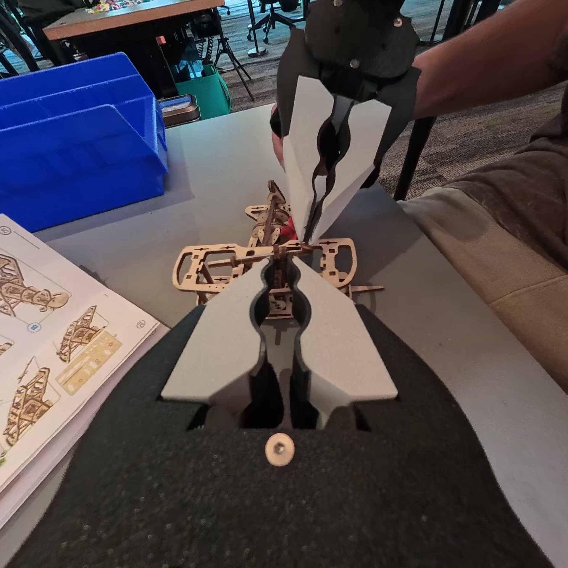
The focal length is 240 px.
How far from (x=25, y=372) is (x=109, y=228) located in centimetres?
16.8

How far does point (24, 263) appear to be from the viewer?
19.2cm

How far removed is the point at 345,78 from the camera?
0.155m

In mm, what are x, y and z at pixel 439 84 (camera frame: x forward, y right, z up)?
(231, 151, 194)

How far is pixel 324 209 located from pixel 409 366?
0.102 m

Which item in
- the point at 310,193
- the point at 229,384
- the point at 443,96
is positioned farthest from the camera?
the point at 443,96

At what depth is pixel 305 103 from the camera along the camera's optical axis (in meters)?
0.147

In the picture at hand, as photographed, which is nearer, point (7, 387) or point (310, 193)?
point (310, 193)

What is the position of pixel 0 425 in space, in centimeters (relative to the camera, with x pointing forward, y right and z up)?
(15.1, -18.0, -9.0)

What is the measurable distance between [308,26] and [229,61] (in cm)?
366.2

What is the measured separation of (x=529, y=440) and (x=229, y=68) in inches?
142.22

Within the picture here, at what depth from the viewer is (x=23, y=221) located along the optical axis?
0.909 feet

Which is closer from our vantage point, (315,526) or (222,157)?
(315,526)

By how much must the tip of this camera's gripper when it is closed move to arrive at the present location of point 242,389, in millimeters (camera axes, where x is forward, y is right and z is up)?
(-85, -12, -44)

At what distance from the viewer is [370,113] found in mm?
150

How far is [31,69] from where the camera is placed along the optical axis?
4.495 feet

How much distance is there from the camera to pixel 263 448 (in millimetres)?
50

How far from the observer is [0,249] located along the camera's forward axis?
0.181 metres

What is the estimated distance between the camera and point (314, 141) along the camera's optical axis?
14.6 centimetres

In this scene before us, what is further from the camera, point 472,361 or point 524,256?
point 524,256

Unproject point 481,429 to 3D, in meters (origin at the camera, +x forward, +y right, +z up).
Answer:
(0.138, 0.114, -0.084)

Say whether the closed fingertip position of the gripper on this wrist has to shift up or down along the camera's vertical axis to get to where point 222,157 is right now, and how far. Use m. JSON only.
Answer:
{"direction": "up", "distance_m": 0.169}

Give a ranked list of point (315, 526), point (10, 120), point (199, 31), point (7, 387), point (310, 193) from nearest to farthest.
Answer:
point (315, 526) < point (310, 193) < point (7, 387) < point (10, 120) < point (199, 31)

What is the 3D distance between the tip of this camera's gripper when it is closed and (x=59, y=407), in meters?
0.172

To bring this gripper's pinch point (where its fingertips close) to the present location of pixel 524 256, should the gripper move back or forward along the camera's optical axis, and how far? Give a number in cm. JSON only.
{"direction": "forward", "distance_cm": 5.4}

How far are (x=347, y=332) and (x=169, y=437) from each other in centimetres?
6.0

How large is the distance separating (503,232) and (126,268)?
0.369m
